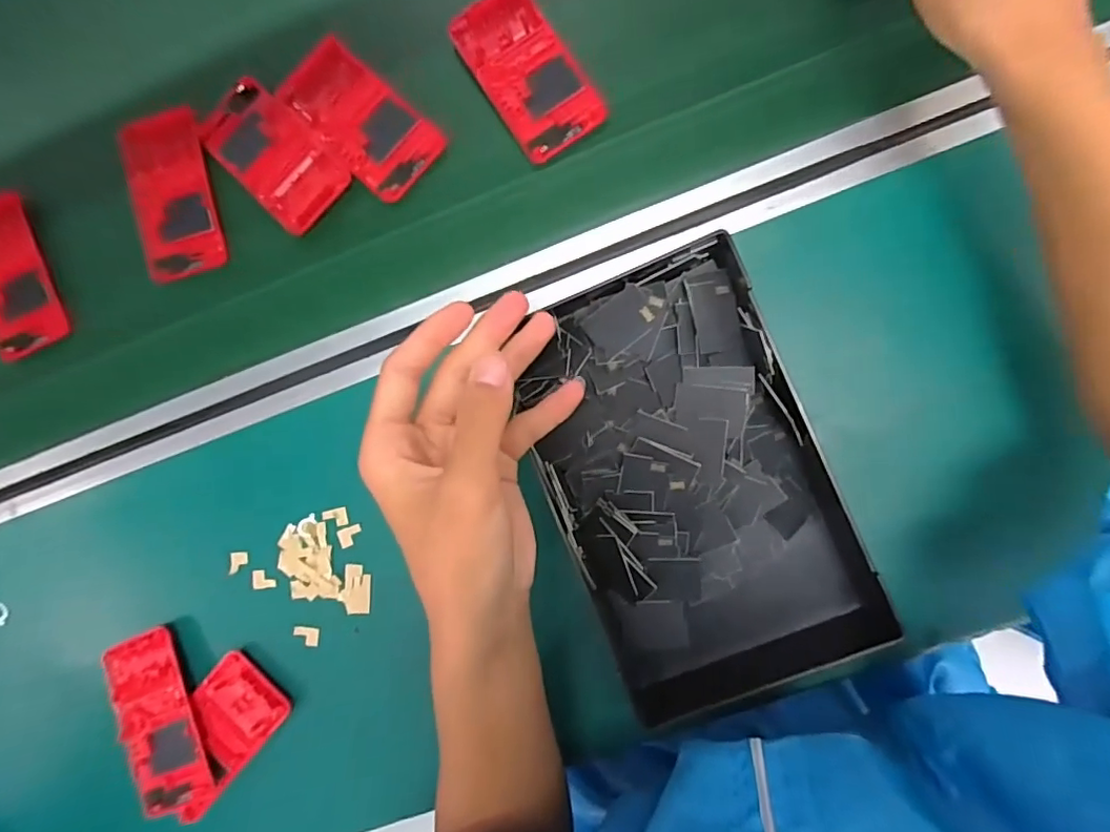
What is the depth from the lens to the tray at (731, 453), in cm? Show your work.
Edges: (600, 285), (777, 688)
Actual span across the view ≈ 27.7 cm
Span in pixels = √((777 - 600)² + (688 - 285)²) = 440 px
Focal length ≈ 580 px
Depth = focal length × actual span / span in pixels = 580 × 27.7 / 440 = 36.5 cm
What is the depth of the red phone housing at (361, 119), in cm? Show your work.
Edges: (299, 63), (423, 173)
Actual span across the view ≈ 12.0 cm
Span in pixels = √((423 - 299)² + (173 - 63)²) = 166 px
Depth = focal length × actual span / span in pixels = 580 × 12.0 / 166 = 41.9 cm
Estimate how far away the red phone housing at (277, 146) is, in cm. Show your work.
Edges: (222, 99), (330, 207)
Actual span across the view ≈ 11.2 cm
Span in pixels = √((330 - 222)² + (207 - 99)²) = 153 px
Depth = focal length × actual span / span in pixels = 580 × 11.2 / 153 = 42.5 cm
